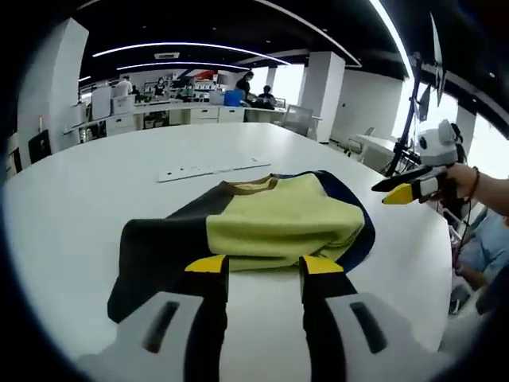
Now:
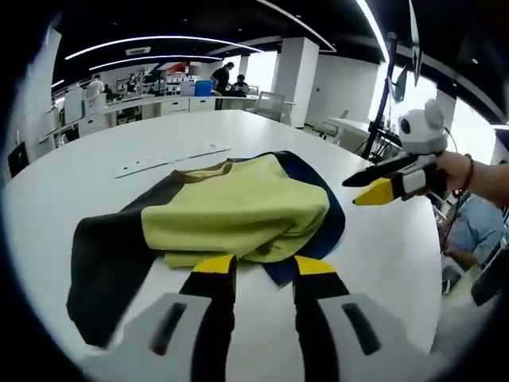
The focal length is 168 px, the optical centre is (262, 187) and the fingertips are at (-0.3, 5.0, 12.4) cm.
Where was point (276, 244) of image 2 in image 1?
[322, 253]
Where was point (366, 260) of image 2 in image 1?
[388, 270]
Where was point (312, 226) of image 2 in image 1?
[351, 239]
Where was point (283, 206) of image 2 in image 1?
[327, 221]
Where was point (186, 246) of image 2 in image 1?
[243, 252]
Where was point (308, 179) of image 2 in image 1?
[345, 198]
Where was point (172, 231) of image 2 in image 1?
[230, 238]
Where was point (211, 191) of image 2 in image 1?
[261, 204]
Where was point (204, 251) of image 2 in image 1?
[260, 257]
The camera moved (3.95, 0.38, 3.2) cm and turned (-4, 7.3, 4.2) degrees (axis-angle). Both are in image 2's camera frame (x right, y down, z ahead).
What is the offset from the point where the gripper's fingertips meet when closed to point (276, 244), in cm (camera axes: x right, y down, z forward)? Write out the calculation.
In image 1: (322, 253)
Lens distortion: too large to triangulate
Estimated depth ~ 16.9 cm
Right of the camera ~ 1.5 cm
Down from the camera ~ 6.0 cm
Offset = (right, down, depth) - fingertips = (1.5, 6.0, 16.9) - (-0.3, 5.0, 12.4) = (1.8, 1.0, 4.5) cm
Between the fingers? no
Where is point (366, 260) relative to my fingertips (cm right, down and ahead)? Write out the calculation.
In image 1: (388, 270)
Lens distortion: too large to triangulate
Estimated depth ~ 17.5 cm
Right of the camera ~ 13.7 cm
Down from the camera ~ 9.7 cm
Offset = (right, down, depth) - fingertips = (13.7, 9.7, 17.5) - (-0.3, 5.0, 12.4) = (14.0, 4.7, 5.1) cm
Between the fingers? no
